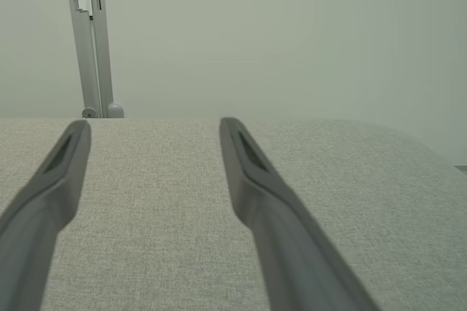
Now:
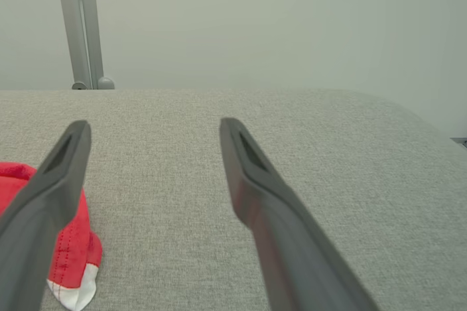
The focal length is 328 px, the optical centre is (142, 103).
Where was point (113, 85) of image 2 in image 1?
[122, 112]
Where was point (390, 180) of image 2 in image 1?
[401, 216]
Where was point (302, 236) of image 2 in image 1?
on the gripper
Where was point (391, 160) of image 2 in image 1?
[402, 196]
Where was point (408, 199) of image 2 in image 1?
[420, 237]
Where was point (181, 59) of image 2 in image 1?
[189, 86]
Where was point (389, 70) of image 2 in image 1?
[398, 98]
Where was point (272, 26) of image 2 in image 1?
[280, 54]
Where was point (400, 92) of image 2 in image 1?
[411, 119]
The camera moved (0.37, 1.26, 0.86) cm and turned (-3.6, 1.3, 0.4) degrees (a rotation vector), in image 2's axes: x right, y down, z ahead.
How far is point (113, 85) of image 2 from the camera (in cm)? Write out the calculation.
Same point in image 1: (122, 112)
Lens distortion: small
With the camera's turn undone = (122, 112) rotated by (3.6, -1.3, -0.4) degrees = (115, 92)
Shift in y = 92 − 85 = 7 px, too small to triangulate
Estimated depth ≈ 80.0 cm
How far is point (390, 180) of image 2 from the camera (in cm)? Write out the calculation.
Same point in image 1: (401, 216)
Lens distortion: too large to triangulate
Estimated depth ≈ 28.4 cm
